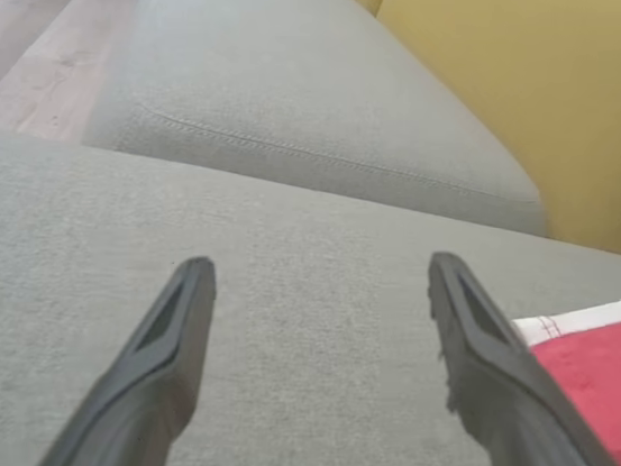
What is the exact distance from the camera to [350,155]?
1.976 ft

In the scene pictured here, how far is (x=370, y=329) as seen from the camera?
0.941 ft

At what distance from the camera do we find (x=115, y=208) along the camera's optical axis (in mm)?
318

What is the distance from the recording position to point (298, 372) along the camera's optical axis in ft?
0.811

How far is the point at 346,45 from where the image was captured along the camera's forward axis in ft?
2.890

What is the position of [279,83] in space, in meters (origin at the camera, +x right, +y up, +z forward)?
(-0.037, 0.175, 0.639)

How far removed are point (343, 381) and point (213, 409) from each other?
63 millimetres

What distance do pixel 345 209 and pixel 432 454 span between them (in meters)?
0.212

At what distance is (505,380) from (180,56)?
0.632 metres

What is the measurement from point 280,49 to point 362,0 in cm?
106.1

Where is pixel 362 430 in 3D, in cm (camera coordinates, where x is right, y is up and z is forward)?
(2.2, -8.3, 23.1)

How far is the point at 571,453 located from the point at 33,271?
0.246 meters

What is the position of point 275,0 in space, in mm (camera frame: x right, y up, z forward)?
(-65, 433, 1013)

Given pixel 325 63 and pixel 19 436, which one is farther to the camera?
pixel 325 63

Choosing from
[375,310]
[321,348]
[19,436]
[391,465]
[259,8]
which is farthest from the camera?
[259,8]

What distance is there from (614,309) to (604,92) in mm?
531

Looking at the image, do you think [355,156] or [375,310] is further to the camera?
[355,156]

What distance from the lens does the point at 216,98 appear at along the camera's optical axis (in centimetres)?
57.9

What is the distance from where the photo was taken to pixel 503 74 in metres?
0.916

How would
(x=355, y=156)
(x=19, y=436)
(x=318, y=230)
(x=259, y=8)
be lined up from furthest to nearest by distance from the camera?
(x=259, y=8)
(x=355, y=156)
(x=318, y=230)
(x=19, y=436)

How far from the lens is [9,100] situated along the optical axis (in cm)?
114.4

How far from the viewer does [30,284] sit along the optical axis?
24.5 centimetres

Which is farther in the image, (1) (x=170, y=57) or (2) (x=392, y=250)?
(1) (x=170, y=57)
